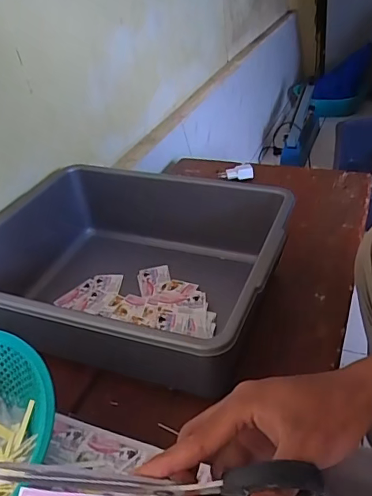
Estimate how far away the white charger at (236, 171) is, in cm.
93.9
